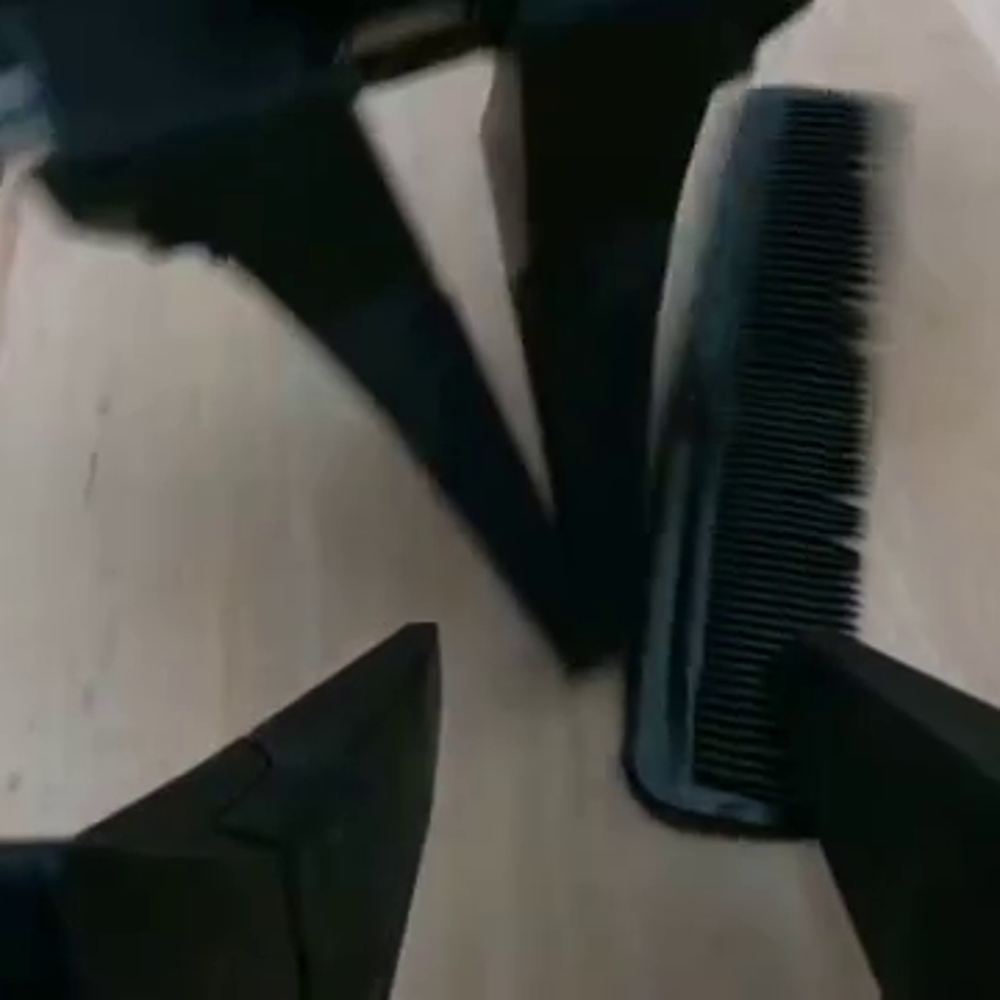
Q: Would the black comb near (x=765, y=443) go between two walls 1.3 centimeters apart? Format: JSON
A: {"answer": false}
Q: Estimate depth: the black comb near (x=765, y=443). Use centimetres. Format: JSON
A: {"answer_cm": 11.9}
